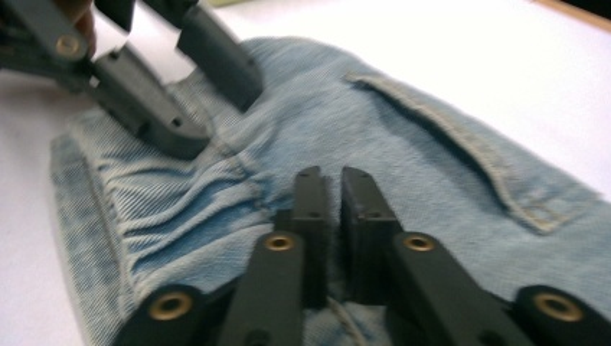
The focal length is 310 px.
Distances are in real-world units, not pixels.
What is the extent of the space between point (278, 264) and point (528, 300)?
4.5 centimetres

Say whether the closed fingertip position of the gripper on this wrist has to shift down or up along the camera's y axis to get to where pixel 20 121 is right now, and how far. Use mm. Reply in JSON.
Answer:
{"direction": "up", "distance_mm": 36}

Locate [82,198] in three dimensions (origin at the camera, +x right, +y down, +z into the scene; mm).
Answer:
(-97, 11, 135)

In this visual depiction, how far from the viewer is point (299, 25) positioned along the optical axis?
0.277m

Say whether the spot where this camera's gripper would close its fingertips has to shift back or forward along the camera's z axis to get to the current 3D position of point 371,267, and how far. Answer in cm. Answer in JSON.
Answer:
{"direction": "back", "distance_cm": 3.7}

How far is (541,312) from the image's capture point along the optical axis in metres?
0.052

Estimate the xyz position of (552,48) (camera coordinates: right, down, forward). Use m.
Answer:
(0.222, -0.111, 0.278)

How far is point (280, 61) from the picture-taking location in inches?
6.72

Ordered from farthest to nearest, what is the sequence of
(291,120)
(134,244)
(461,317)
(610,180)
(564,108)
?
1. (564,108)
2. (610,180)
3. (291,120)
4. (134,244)
5. (461,317)

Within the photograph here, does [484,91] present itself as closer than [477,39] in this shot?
Yes

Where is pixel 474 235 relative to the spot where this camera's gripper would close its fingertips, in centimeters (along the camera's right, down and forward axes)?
(5.8, 1.8, 1.0)

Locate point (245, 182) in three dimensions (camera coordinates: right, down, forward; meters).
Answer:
(-0.024, 0.004, 0.129)

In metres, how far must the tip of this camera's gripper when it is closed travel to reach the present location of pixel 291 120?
0.050

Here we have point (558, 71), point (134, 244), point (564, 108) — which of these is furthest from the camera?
point (558, 71)

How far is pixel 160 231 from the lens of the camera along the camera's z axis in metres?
0.113

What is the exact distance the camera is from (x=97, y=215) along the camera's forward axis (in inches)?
4.98

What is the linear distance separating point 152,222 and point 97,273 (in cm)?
2.3

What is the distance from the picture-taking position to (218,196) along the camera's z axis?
0.125 meters

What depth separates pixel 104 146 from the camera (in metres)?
0.133

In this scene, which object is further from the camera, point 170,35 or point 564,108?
point 170,35

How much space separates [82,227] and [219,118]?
7.4 cm

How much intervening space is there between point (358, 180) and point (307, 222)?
0.028 meters

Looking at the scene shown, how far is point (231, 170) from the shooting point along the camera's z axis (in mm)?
132

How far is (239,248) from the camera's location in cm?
10.2

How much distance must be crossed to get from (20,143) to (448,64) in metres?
0.292

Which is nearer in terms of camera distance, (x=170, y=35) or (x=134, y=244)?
(x=134, y=244)

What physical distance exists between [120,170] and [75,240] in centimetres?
3.1
